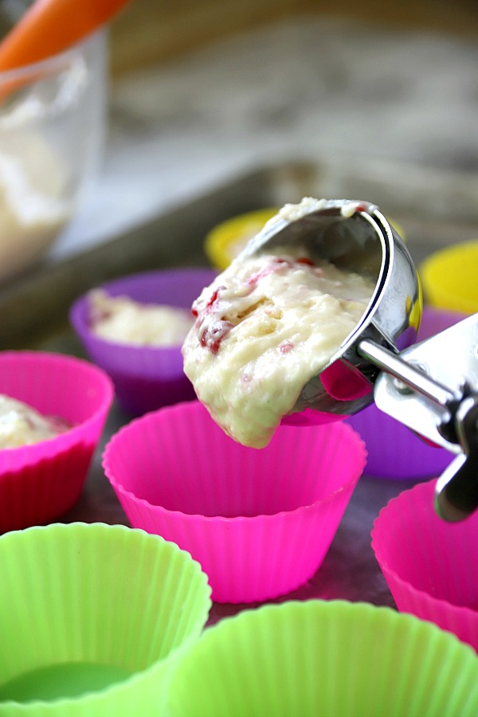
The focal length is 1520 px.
As the crow flies, the stainless steel scoop bowl at (385, 305) to the surface at (163, 326) is 16.0 cm.
The distance between the camera and the pink silicone cupcake liner at (237, 496) comes out to 43.7 cm.
The stainless steel scoop bowl at (385, 305) has a depth from the camera of 35.6 cm.
